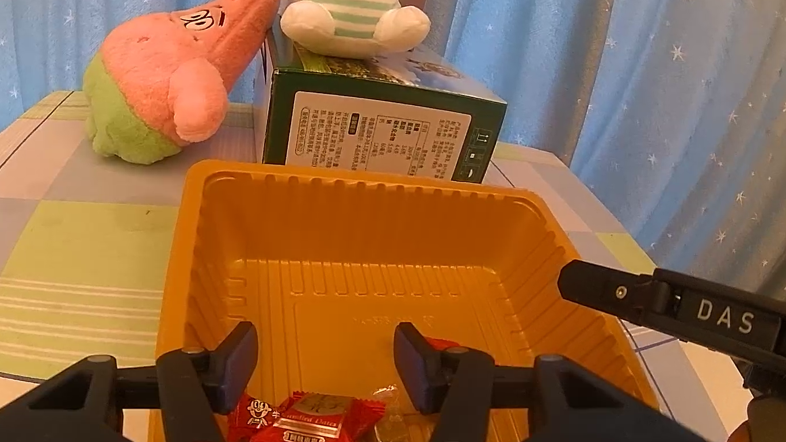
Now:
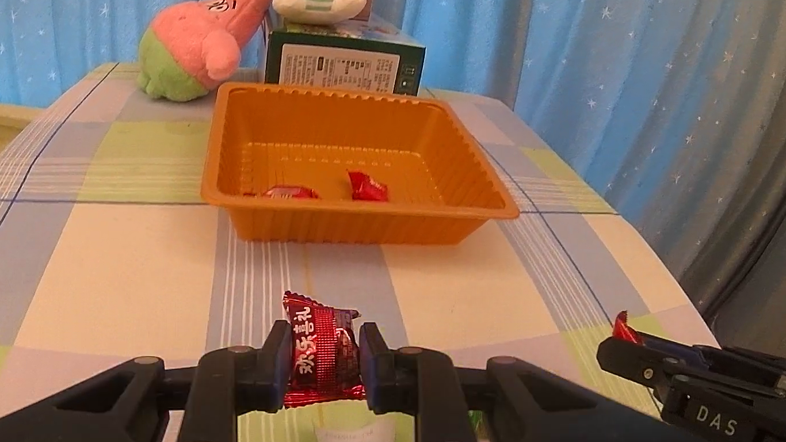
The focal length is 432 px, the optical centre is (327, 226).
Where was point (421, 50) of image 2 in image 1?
[502, 107]
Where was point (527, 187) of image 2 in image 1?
hidden
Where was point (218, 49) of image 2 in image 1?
[193, 93]
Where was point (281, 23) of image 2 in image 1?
[290, 52]
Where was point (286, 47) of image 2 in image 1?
[300, 96]
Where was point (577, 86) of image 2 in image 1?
[637, 137]
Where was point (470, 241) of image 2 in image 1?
hidden
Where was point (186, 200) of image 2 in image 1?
hidden
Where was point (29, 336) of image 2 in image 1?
out of view
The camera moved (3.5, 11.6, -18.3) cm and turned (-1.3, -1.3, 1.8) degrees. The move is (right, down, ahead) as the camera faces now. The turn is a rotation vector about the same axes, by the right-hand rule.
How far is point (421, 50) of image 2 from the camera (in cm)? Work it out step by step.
Match in image 1: (502, 107)
Lens distortion: too large to triangulate
Estimated depth: about 52.7 cm
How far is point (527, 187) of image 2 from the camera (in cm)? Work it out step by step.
Match in image 1: hidden, so can't triangulate
Estimated depth: about 52.9 cm
